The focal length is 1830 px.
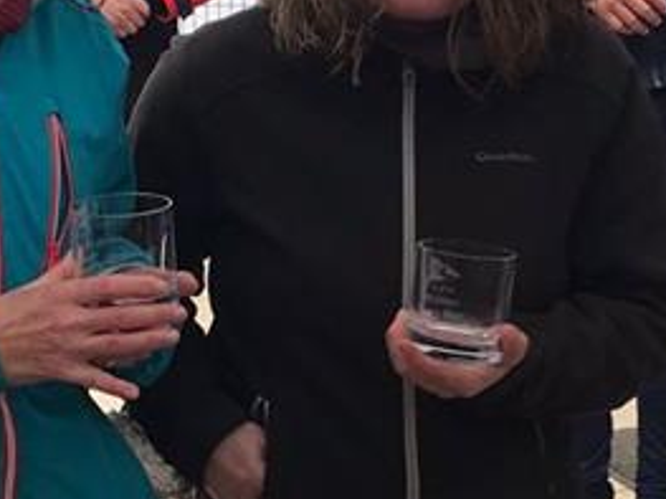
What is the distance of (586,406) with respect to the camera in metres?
2.14

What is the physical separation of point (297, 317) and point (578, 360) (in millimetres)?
327

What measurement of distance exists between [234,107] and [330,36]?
144 mm

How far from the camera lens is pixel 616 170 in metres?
2.22

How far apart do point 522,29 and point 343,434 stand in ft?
1.69

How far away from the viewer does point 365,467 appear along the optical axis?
84.6 inches

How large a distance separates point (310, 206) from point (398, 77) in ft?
0.61

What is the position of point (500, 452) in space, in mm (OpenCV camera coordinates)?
(196, 237, 2182)

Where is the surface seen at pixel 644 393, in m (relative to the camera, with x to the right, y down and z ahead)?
(0.73, 0.34, 4.37)

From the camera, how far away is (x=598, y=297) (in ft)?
7.24

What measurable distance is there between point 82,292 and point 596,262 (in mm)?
692

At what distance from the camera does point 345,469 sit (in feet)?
7.06

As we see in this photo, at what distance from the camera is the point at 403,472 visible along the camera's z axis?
7.05 feet

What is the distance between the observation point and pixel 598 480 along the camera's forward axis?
4.33 m

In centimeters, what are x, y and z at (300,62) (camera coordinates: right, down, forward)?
(-4, -22, 217)

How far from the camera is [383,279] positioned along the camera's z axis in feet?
7.00

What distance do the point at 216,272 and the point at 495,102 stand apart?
39 cm

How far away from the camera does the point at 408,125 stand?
84.4 inches
